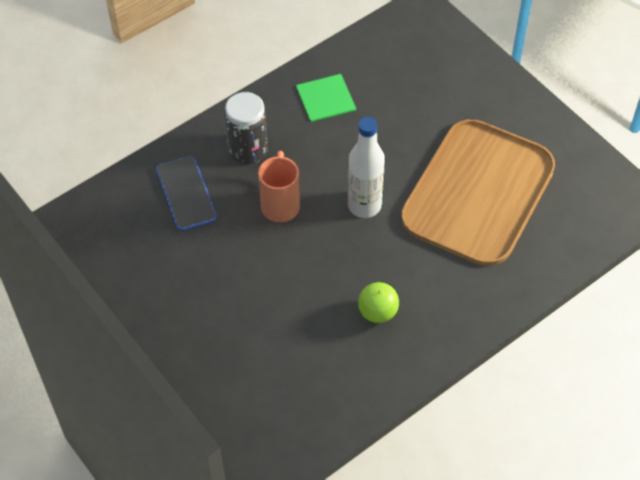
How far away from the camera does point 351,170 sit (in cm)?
221.5

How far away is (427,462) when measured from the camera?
2977 millimetres

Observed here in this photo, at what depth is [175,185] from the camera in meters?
2.34

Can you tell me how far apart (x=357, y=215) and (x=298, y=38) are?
1.49 m

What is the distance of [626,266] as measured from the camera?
3268 mm

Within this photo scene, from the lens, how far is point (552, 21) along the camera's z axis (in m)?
3.73

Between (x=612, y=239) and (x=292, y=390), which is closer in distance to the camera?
(x=292, y=390)

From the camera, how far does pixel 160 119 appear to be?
353.4cm

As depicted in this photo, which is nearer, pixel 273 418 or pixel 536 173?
pixel 273 418

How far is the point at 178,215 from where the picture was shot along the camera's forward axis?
7.556 feet

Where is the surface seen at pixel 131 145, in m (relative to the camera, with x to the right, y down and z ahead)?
(-0.509, -0.255, 3.485)

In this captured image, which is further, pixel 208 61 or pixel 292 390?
pixel 208 61

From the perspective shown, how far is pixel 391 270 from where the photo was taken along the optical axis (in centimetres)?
224.8

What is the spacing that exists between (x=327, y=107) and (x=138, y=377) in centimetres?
84.2

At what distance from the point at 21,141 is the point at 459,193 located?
5.192ft

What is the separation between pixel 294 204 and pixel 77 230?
15.34 inches

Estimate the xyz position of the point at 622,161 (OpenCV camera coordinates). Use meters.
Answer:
(0.557, -0.145, 2.376)
